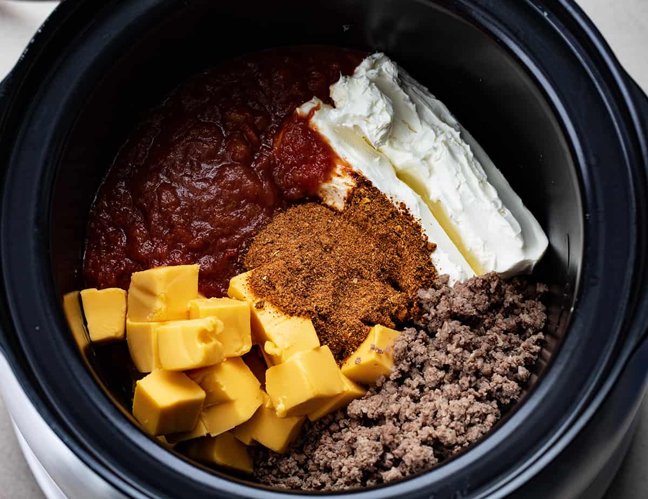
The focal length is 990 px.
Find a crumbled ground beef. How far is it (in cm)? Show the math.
Pixel: (425, 389)
Opposite edges: (288, 488), (544, 291)
Apparent span = sqrt((544 - 288)**2 + (488 - 291)**2) = 323 px
Actual span ~ 13.5 cm
Depth = focal length * actual span / apparent span = 990 * 13.5 / 323 = 41.4 cm
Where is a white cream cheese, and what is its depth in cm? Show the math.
Pixel: (433, 166)
Opposite edges: (341, 77), (532, 265)
Apparent span = sqrt((532 - 341)**2 + (265 - 77)**2) = 268 px
Actual span ~ 12.3 cm
Depth = focal length * actual span / apparent span = 990 * 12.3 / 268 = 45.4 cm
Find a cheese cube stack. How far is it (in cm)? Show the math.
Pixel: (220, 369)
Opposite edges: (87, 322), (362, 395)
Apparent span = sqrt((362 - 87)**2 + (395 - 322)**2) = 285 px
Actual span ~ 11.8 cm
Depth = focal length * actual span / apparent span = 990 * 11.8 / 285 = 41.0 cm
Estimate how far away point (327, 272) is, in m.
0.43
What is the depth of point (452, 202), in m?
0.45
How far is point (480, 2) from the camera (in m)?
0.40
